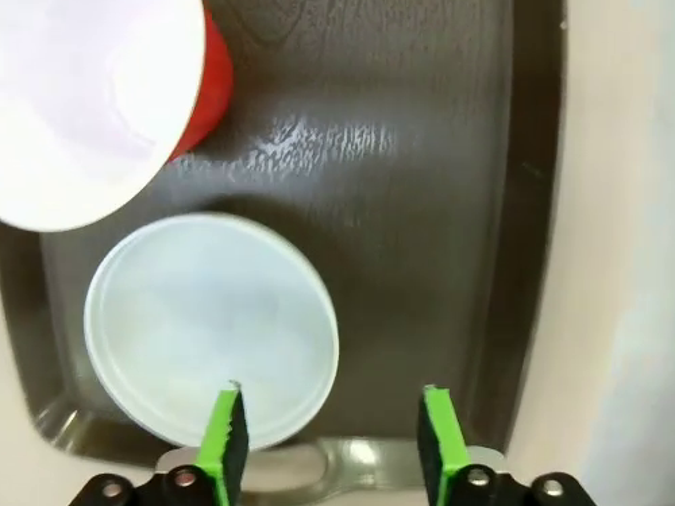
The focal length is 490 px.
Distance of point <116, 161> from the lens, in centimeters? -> 12.9 cm.
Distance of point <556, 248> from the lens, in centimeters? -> 24.2 cm.
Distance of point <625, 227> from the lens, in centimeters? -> 23.7 cm.
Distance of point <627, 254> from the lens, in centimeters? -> 24.2 cm.
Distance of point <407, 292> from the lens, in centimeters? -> 25.1 cm.
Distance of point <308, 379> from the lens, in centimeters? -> 21.9 cm.
